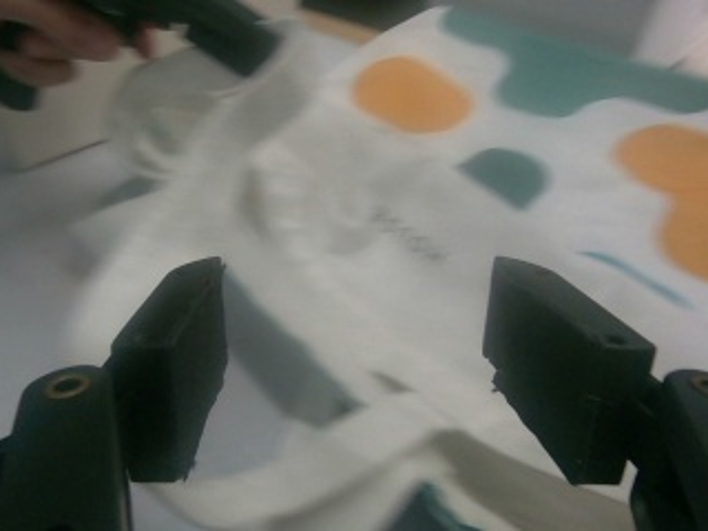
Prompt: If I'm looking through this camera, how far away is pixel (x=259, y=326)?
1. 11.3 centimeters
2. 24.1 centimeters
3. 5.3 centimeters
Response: 2

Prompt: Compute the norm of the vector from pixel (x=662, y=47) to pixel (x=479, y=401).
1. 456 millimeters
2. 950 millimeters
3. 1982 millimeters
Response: 3

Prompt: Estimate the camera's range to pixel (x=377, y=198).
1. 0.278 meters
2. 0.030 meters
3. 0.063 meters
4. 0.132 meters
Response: 1

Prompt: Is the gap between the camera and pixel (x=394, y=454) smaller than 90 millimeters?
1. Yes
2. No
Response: 2

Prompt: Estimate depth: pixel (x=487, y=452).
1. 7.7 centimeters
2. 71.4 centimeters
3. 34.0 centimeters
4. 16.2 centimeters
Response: 4

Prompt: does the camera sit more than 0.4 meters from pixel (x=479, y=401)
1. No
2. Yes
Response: 1

